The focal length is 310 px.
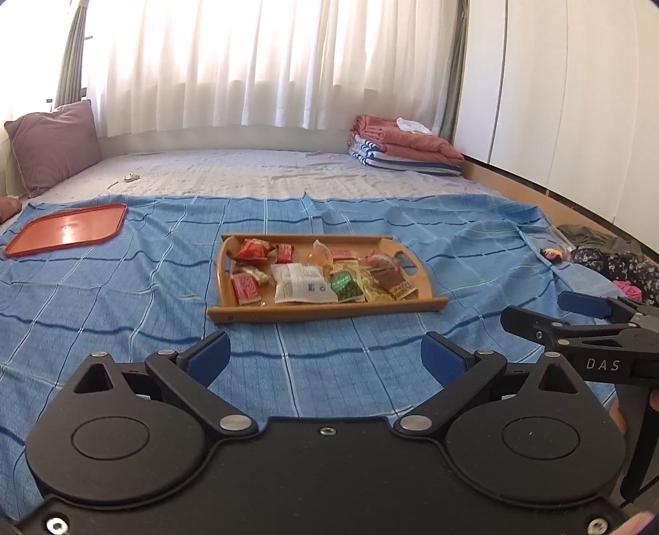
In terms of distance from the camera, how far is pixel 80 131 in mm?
1095

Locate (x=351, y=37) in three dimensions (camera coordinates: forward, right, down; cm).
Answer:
(143.9, 13.6, -128.3)

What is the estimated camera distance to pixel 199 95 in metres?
1.405

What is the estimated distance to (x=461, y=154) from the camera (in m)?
1.494

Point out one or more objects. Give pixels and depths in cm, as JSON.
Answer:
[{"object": "orange tray", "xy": [68, 229], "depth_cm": 59.3}, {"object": "blue checked cloth", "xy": [124, 288], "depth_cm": 43.0}, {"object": "white pouch", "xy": [302, 284], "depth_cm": 46.2}, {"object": "wooden tray", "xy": [330, 311], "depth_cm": 43.8}, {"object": "green packet", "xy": [343, 284], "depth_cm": 48.1}]

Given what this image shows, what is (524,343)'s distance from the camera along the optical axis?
42.2 cm

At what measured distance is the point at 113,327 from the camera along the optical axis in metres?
0.350

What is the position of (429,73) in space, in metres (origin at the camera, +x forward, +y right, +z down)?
(1.623, 0.642, -1.184)

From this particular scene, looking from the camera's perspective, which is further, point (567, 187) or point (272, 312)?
point (567, 187)

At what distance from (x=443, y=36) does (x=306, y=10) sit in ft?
2.941

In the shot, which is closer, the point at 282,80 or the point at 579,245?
the point at 579,245

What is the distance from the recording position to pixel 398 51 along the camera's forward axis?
1538mm

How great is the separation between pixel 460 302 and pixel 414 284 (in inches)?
3.67

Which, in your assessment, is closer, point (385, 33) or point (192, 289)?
point (192, 289)

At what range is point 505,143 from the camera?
4.083 feet

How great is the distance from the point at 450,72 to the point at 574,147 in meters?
1.086

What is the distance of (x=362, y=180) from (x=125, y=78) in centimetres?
143.9

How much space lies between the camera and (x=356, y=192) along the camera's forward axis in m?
1.064
